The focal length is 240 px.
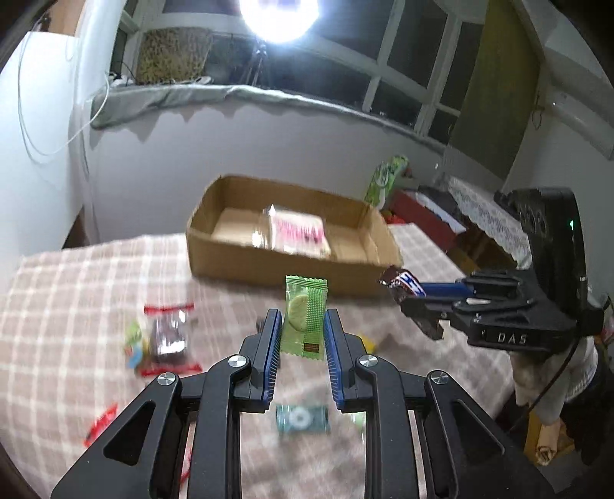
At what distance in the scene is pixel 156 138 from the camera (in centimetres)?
50.7

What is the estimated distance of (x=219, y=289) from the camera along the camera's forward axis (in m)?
0.260

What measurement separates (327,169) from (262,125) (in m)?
0.310

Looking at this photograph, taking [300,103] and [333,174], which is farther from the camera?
[333,174]

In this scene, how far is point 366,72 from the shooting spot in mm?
1282

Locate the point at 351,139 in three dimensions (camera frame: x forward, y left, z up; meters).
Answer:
(0.792, -0.180, 0.431)

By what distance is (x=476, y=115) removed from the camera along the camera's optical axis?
0.862 metres

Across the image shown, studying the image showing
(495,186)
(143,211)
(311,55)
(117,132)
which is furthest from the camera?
(495,186)

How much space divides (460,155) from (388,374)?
1438 millimetres

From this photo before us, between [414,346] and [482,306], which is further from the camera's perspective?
[414,346]

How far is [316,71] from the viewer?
46.46 inches

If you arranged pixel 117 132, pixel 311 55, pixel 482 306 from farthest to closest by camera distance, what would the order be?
pixel 311 55, pixel 117 132, pixel 482 306

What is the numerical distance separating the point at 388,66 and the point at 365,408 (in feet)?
6.648

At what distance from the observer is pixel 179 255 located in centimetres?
28.1

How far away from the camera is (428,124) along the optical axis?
1747mm

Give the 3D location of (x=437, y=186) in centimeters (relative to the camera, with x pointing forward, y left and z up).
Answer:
(118.6, -79.0, 40.4)

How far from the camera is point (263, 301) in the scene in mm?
264

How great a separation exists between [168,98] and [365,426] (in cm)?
75.6

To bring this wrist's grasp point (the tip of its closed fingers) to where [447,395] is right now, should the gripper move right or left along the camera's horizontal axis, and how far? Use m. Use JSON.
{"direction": "right", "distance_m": 0.048}

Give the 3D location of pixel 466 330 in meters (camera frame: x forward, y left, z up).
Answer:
(0.121, -0.106, -0.049)

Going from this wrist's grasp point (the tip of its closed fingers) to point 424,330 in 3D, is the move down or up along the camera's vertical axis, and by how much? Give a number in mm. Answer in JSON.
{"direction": "down", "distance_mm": 29}

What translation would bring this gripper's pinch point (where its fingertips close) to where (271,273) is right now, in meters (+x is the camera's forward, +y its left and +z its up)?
(0.129, 0.034, 0.015)

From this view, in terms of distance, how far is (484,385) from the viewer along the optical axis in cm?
21.9

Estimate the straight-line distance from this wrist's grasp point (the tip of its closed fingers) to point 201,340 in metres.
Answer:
0.133

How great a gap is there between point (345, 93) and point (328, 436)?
1792 millimetres

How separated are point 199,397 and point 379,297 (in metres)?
0.287
